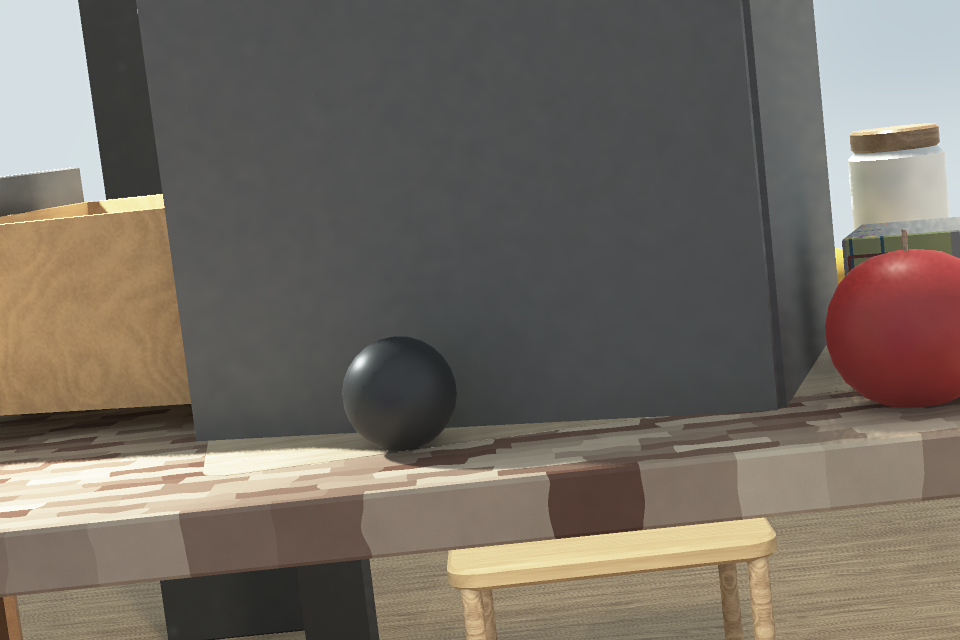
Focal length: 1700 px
- From where the camera stands, is the ball at column 399, row 393 or pixel column 826, row 293 closer?
- The ball at column 399, row 393.
- Say the depth of pixel column 422, row 533. Give it in centimeters.
- 76.1 centimeters.
- State how much farther from the camera pixel column 29, row 210 is than pixel column 534, row 206. Give it in centimeters.
- 31.1 centimeters.
- how far pixel column 534, row 206 from the ball at column 399, row 393
Give it in centimeters.
- 12.2 centimeters.
- How far is pixel column 497, row 347 from where the picture was taken (centimeters)?
- 88.1 centimeters.
